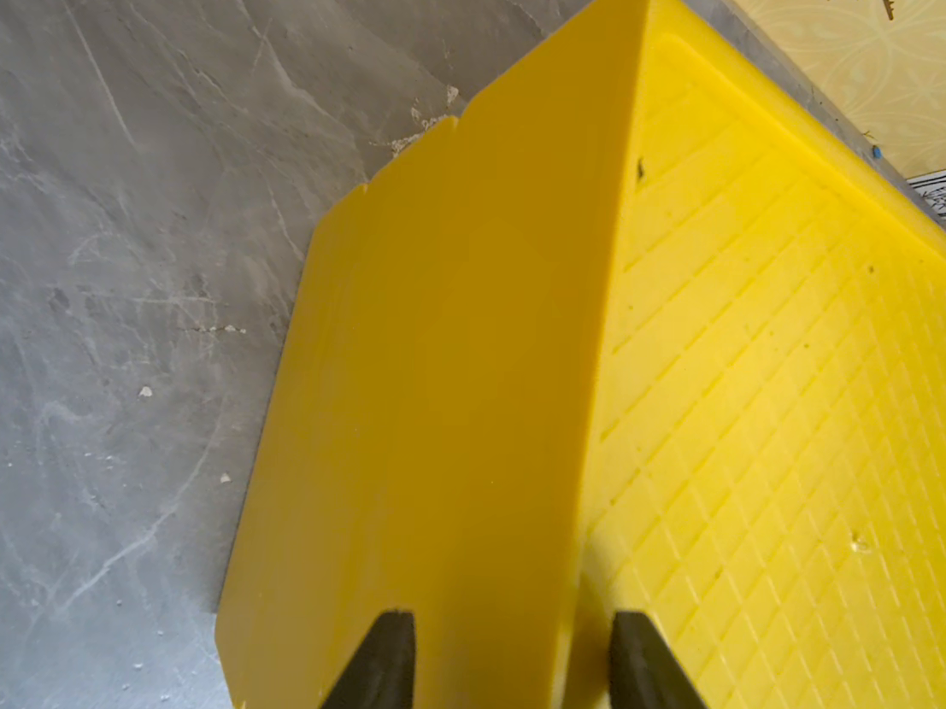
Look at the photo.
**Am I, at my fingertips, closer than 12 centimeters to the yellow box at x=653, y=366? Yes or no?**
Yes.

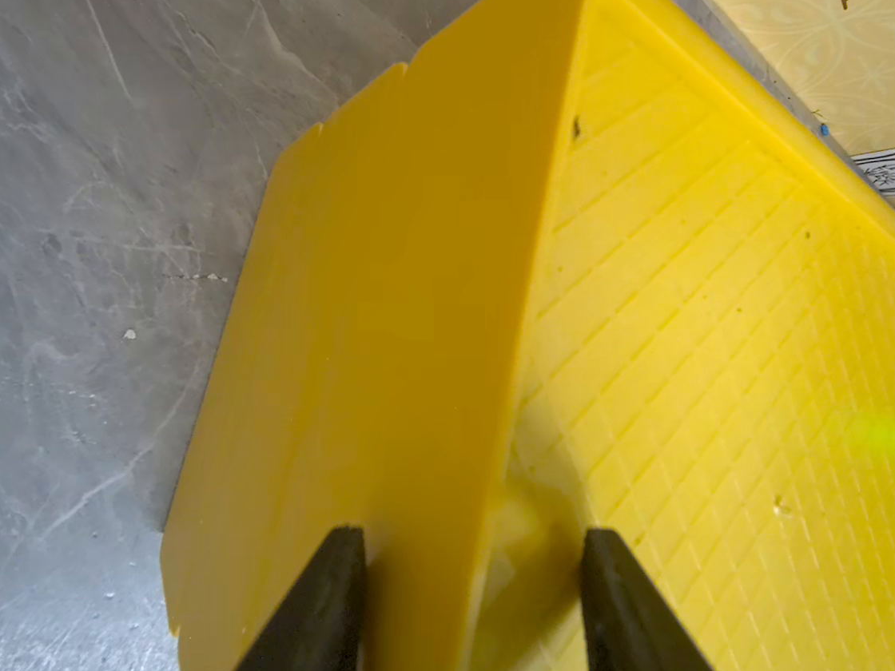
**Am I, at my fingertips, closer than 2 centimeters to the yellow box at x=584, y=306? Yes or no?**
No.

